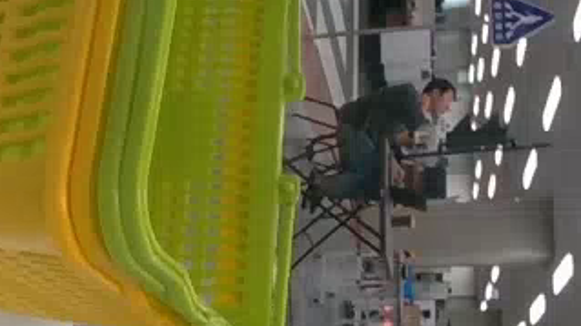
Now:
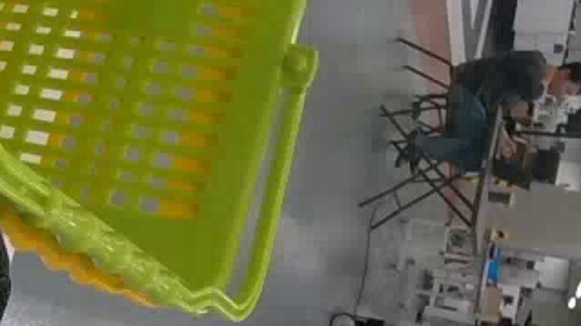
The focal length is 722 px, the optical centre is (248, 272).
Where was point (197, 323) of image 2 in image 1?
out of view
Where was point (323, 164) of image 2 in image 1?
hidden
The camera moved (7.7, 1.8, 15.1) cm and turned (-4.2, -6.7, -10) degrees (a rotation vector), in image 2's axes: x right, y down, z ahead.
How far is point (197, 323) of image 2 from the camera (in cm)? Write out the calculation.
In image 1: out of view, so can't triangulate
Depth by eye ~ 259.0 cm
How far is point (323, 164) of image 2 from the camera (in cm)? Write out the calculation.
In image 1: hidden, so can't triangulate
Depth by eye ~ 366.1 cm
